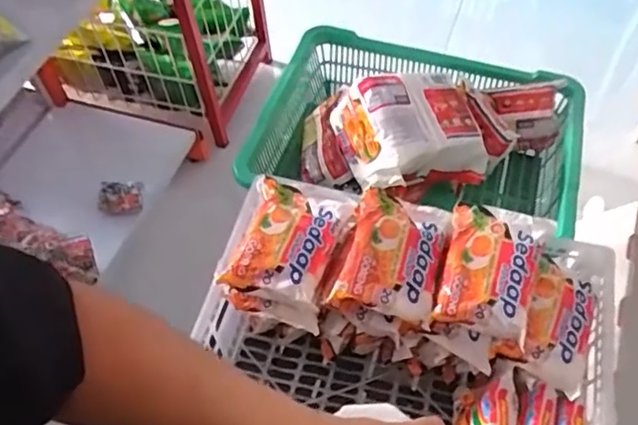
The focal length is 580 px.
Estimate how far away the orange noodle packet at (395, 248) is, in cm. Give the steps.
Edges: (380, 189), (339, 311)
Physical size ~ 14.3 cm
Size in pixels = sqrt((380 - 339)**2 + (311 - 189)**2) = 129 px
Distance from the camera = focal length * physical size / size in pixels = 580 * 14.3 / 129 = 64.3 cm
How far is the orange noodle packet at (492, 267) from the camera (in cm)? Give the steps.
Edges: (506, 210), (473, 329)
Physical size ~ 13.6 cm
Size in pixels = sqrt((506 - 473)**2 + (329 - 210)**2) = 123 px
Distance from the camera = focal length * physical size / size in pixels = 580 * 13.6 / 123 = 64.1 cm
